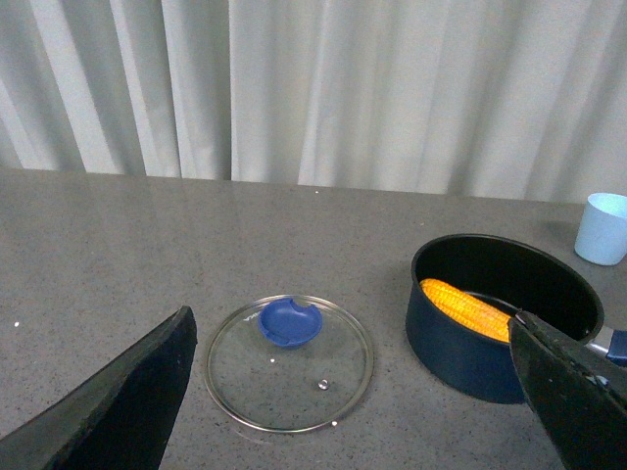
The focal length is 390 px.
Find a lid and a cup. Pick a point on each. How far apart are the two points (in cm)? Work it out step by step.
Lid: at (295, 382), depth: about 37.0 cm
Cup: at (602, 237), depth: about 52.7 cm
Offset across the image: about 43.3 cm
Depth offset = 52.7 - 37.0 = 15.7 cm
Straight-line distance = sqrt(offset across the image^2 + depth offset^2) = sqrt(43.3^2 + 15.7^2) = 46.1 cm
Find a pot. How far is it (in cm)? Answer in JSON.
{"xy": [510, 274], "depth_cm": 44.5}
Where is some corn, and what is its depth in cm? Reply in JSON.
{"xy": [468, 310], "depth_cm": 38.4}
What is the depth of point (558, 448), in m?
0.083
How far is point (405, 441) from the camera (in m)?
0.324
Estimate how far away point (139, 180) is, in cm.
76.3
